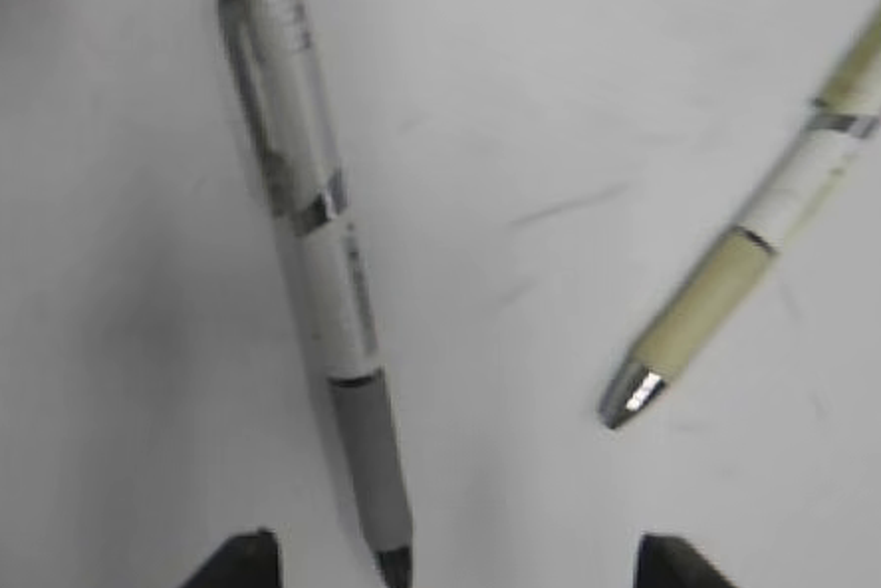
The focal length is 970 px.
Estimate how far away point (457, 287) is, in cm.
21.2
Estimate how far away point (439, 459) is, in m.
0.220
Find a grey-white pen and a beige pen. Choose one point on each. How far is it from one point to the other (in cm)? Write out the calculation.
Grey-white pen: pixel (318, 261), depth ≈ 19.8 cm
Beige pen: pixel (782, 191), depth ≈ 23.4 cm
Difference in the image plane ≈ 10.8 cm
Depth difference = 23.4 − 19.8 = 3.6 cm
Total distance = √(difference in the image plane² + depth difference²) = √(10.8² + 3.6²) = 11.4 cm
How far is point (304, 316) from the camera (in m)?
0.201
